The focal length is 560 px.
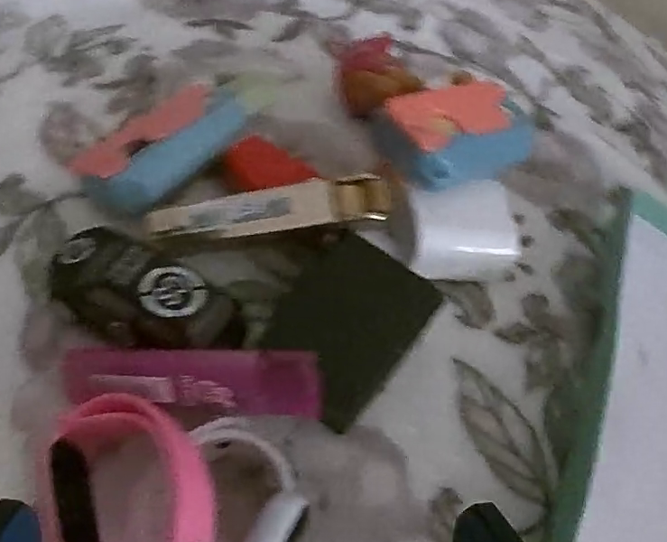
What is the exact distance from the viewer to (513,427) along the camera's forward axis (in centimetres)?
18.9

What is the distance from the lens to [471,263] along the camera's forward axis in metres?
0.203

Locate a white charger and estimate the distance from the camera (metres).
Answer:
(466,231), 0.198 metres

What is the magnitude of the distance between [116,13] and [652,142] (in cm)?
32.8

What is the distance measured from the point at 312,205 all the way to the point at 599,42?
331 mm

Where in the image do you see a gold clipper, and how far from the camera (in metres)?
[268,210], 0.181 metres

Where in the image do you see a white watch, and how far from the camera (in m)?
(258, 525), 0.127 m

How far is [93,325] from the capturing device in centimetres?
17.2

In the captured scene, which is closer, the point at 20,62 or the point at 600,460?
the point at 600,460

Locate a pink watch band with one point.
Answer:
[124,498]

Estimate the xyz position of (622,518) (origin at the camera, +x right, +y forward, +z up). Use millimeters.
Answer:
(113, 175, -87)

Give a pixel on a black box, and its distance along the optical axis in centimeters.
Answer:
(358, 327), 16.7 centimeters

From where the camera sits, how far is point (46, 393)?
0.162 metres

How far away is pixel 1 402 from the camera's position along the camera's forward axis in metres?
0.156

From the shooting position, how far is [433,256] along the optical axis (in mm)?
196

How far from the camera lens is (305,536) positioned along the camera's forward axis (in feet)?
0.509

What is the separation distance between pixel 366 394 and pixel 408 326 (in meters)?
0.026

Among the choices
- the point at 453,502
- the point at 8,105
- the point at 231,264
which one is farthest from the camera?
the point at 8,105

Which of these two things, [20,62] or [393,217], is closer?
[393,217]

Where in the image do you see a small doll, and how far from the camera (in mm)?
[368,72], 236 mm

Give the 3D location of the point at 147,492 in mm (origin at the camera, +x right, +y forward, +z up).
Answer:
(-55, 152, -67)

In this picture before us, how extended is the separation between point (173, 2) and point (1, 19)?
0.348ft

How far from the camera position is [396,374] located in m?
0.191
